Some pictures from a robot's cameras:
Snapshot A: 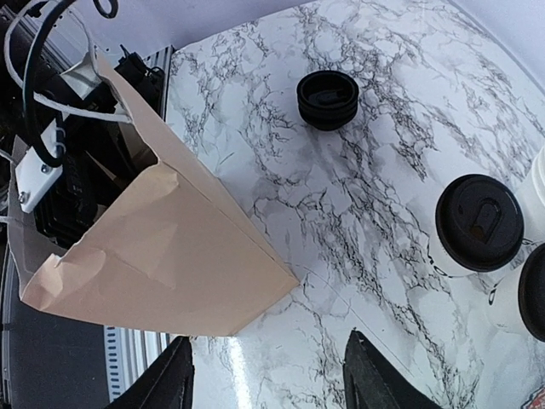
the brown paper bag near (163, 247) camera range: 146 millimeters
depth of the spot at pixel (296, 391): 287 millimeters
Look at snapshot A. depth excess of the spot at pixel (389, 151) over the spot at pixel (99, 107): 204 millimeters
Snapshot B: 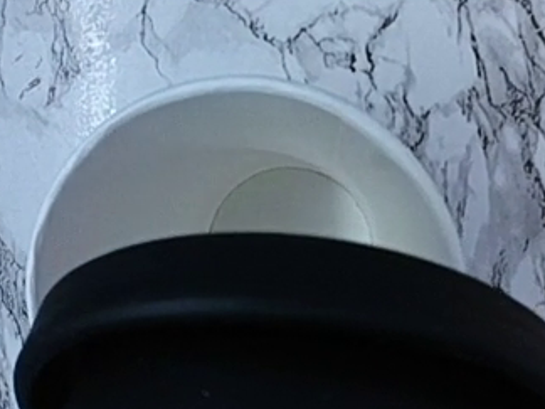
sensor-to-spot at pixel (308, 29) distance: 213 millimeters
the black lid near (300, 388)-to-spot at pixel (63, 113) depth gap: 174 millimeters
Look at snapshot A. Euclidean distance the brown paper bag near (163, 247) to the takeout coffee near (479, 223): 235 millimeters
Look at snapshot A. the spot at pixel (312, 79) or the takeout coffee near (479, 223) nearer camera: the takeout coffee near (479, 223)
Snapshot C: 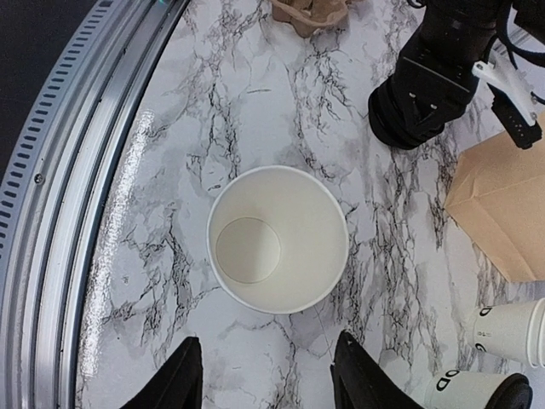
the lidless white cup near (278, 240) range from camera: 279 millimeters
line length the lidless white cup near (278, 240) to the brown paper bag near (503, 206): 269 millimeters
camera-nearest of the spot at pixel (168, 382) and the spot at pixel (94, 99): the spot at pixel (168, 382)
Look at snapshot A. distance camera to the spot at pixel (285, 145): 437 millimeters
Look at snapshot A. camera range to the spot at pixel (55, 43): 564 millimeters
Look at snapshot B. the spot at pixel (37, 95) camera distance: 229 millimeters
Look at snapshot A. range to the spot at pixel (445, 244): 211 millimeters
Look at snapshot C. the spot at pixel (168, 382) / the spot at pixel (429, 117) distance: 281 millimeters
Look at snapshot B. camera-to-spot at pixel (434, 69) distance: 208 millimeters
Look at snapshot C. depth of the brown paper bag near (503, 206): 268 millimeters
